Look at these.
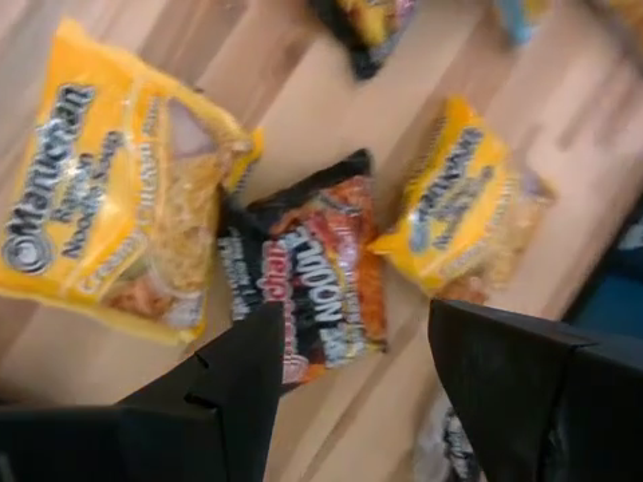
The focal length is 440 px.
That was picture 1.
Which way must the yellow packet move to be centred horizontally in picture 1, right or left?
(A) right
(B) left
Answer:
A
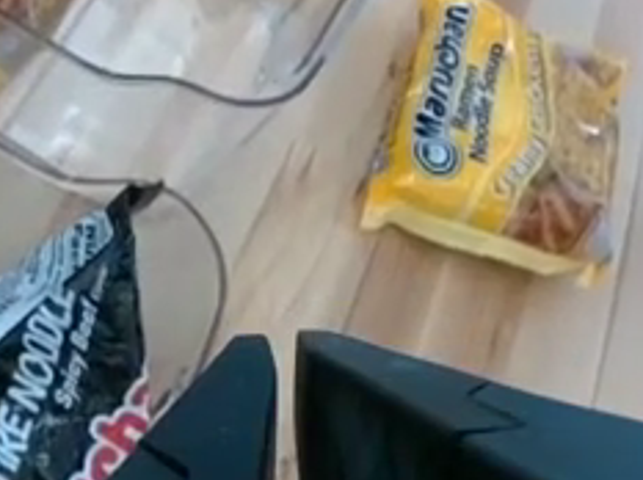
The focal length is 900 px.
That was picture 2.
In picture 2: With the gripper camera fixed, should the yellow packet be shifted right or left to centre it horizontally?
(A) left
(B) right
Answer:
A
